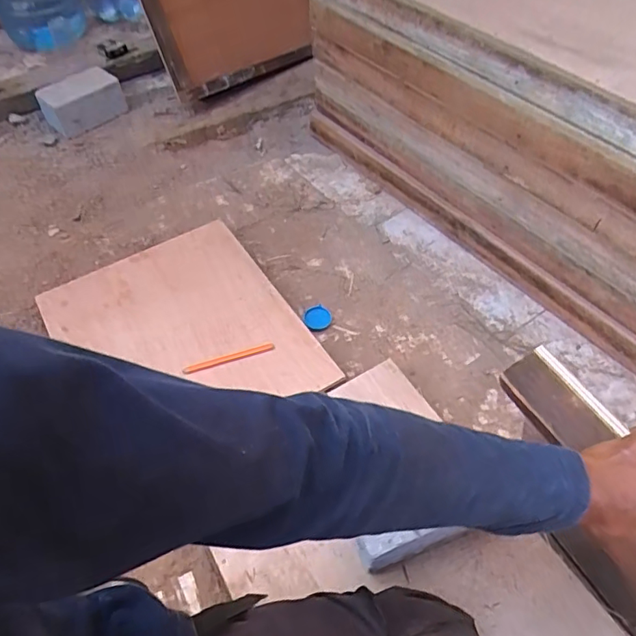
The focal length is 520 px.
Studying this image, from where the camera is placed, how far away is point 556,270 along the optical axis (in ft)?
3.19

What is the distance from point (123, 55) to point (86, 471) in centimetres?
181.8

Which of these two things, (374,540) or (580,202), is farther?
(580,202)

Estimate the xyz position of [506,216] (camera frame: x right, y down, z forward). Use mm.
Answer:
(368, -198, 1007)

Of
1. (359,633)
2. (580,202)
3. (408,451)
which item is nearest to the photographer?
(408,451)

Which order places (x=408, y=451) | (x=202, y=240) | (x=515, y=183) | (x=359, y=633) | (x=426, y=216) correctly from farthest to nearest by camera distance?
(x=426, y=216)
(x=202, y=240)
(x=515, y=183)
(x=359, y=633)
(x=408, y=451)

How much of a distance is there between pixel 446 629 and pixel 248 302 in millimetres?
633

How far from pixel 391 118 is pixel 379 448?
0.98 metres

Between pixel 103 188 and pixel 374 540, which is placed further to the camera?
pixel 103 188

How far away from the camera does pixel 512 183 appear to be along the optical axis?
37.30 inches

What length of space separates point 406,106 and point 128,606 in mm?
1052

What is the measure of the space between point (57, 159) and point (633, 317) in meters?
1.49

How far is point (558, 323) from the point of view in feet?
3.37

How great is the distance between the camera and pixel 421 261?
3.702 ft

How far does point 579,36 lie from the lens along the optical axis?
86.6 cm

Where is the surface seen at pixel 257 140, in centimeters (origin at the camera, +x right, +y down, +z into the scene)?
(-16.9, -49.6, 144.1)

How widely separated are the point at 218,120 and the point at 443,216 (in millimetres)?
750

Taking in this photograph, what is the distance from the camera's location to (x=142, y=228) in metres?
1.27

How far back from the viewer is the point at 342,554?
2.332 ft

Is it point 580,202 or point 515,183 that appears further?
point 515,183

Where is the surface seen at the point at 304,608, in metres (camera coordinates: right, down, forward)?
(-0.015, 0.311, 0.553)

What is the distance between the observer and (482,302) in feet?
3.47

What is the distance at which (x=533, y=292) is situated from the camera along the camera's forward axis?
1040mm
